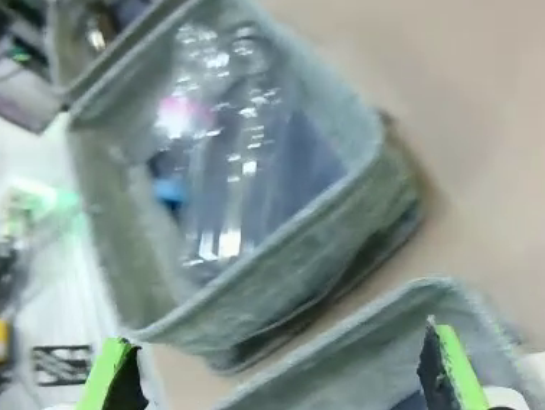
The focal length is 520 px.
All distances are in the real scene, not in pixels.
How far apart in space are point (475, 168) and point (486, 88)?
6.8 centimetres

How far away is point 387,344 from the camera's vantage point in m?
0.328

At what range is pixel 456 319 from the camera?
30.8 cm

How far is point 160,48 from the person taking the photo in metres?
0.495

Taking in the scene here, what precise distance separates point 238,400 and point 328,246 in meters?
0.110

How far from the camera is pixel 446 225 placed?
1.172 ft

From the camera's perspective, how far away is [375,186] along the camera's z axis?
12.37 inches

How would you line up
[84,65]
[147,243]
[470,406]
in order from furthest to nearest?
[84,65], [147,243], [470,406]

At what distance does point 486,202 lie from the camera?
346 mm

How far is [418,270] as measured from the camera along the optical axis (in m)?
0.356

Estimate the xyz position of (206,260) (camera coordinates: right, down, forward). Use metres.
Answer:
(-0.057, 0.048, 0.450)

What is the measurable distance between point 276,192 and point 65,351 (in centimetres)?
38.4

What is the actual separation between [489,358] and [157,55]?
401 mm

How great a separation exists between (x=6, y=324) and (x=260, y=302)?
2.351 ft

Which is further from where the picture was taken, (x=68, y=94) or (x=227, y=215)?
(x=68, y=94)

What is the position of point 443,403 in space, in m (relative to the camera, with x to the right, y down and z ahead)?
(0.041, 0.048, 0.116)

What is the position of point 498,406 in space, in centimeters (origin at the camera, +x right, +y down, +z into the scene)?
(5.0, 4.4, 10.3)

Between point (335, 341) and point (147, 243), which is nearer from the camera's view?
point (335, 341)

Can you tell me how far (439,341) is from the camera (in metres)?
0.128

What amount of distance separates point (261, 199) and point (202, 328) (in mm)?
152

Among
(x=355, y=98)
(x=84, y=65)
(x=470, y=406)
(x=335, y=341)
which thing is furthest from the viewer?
(x=84, y=65)

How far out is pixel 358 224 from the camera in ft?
1.066
